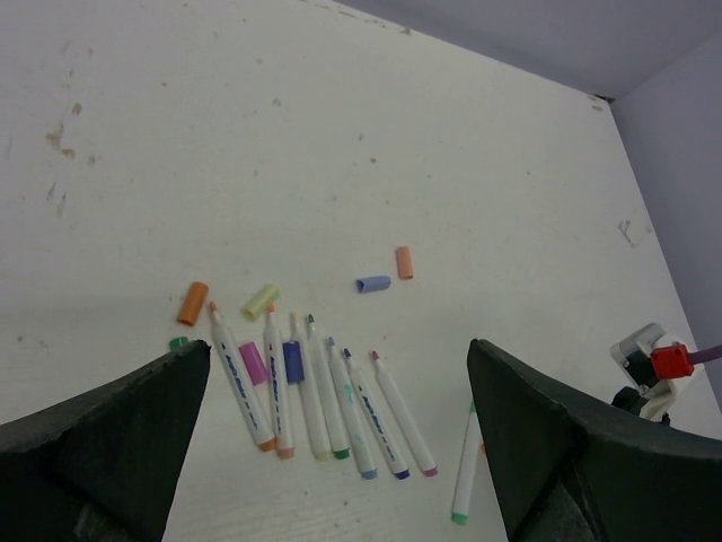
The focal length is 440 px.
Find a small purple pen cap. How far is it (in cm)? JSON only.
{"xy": [291, 350], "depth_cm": 33.1}
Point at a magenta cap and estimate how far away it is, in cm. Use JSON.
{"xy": [249, 352], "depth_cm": 32.0}
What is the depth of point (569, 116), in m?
0.690
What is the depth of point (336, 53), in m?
0.474
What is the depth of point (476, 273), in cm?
47.2
